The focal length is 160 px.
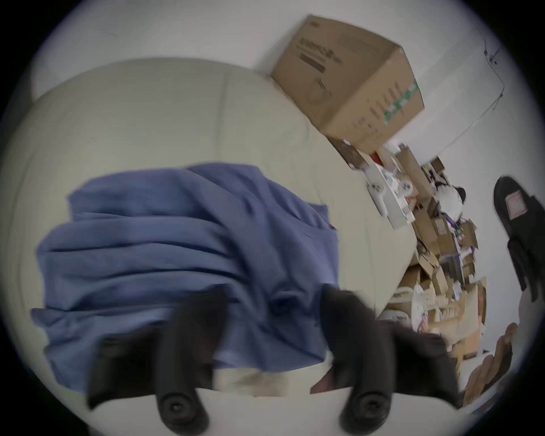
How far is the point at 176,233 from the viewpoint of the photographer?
0.473 ft

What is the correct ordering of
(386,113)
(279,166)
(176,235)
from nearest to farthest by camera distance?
(176,235)
(279,166)
(386,113)

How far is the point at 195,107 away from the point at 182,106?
3.2cm

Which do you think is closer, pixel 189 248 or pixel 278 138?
pixel 189 248

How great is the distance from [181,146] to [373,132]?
81.4 cm

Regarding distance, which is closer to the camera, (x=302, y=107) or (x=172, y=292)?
(x=172, y=292)

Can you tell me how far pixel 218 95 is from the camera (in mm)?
358

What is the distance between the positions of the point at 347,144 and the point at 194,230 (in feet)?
2.459

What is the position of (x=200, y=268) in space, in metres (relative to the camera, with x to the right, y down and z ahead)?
(-0.072, 0.050, 0.148)

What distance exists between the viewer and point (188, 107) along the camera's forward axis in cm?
28.1

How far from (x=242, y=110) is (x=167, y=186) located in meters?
0.331

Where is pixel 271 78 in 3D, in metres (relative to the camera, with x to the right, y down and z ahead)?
(-0.007, -0.782, 0.681)

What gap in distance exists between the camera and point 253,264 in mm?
166

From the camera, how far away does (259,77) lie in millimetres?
616

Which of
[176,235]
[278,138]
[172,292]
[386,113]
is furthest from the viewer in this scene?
[386,113]

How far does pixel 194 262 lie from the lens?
0.476 feet

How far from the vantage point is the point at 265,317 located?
0.515 feet

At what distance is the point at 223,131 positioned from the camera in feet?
0.965

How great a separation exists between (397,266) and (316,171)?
0.402 m

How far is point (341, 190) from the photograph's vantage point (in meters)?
0.407

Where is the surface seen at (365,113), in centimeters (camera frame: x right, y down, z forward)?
(37.3, -42.4, 49.3)

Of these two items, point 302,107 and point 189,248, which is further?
point 302,107

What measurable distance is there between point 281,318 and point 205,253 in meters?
0.111
